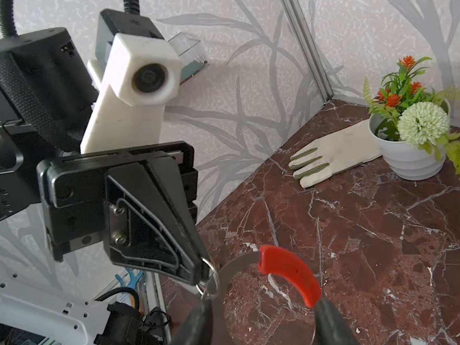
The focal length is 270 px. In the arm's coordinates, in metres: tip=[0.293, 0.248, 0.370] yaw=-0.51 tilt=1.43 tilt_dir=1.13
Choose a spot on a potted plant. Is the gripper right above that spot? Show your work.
Potted plant: pixel (408, 109)
Going straight down, the gripper lands: below the image
Error right in the image ≈ 0.168 m
Error up in the image ≈ 0.329 m
Image right, in the arm's axes = (cos(yaw), sin(yaw)) = (cos(-0.51), sin(-0.51)) = (0.873, -0.488)
Image up, in the arm's axes = (-sin(yaw), cos(yaw)) = (0.488, 0.873)
Move = error right × image right + error up × image up = 0.168 × (0.873, -0.488) + 0.329 × (0.488, 0.873) = (0.307, 0.205) m
Goal = tip + move = (0.293, 0.248) + (0.307, 0.205) = (0.600, 0.453) m
Length of the move = √(0.307² + 0.205²) = 0.369 m
Lined up (within 0.02 m)? 0.369 ≥ 0.02, so no
